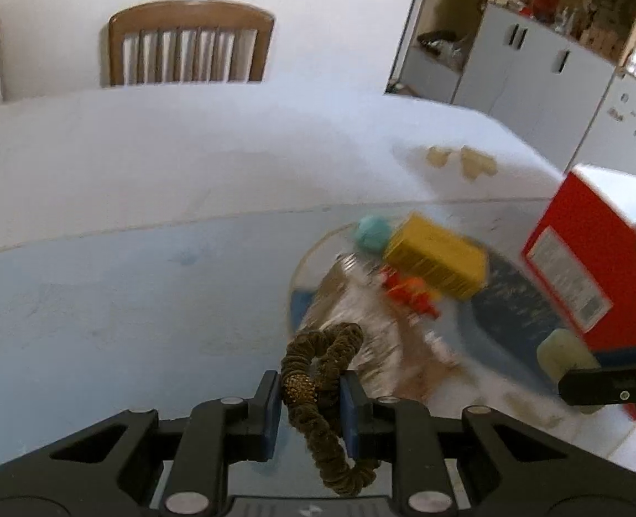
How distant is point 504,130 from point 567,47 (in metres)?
1.766

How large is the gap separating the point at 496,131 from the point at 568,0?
2.294m

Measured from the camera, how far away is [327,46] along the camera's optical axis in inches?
49.16

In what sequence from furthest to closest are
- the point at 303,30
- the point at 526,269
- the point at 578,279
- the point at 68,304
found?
1. the point at 303,30
2. the point at 526,269
3. the point at 578,279
4. the point at 68,304

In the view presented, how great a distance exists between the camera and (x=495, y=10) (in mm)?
2127

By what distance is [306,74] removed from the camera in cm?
129.5

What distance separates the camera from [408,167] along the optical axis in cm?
46.3

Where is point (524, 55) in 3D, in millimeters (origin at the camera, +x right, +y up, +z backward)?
(1229, 1225, -2033)

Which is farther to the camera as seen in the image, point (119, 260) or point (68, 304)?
point (119, 260)

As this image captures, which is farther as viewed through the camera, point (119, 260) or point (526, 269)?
point (526, 269)

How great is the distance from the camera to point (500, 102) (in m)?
2.289

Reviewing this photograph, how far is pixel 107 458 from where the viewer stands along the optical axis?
0.218ft

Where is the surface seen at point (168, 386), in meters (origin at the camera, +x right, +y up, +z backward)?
(-0.083, -0.070, -0.211)

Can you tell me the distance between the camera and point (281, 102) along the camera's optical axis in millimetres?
525

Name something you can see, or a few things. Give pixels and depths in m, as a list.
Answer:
- tube (560, 356): 0.185 m
- teal ball (373, 233): 0.324 m
- brown hair scrunchie (322, 401): 0.138 m

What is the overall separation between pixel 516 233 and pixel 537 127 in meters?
2.104

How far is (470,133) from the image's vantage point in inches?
24.19

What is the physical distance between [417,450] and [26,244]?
1.011 feet
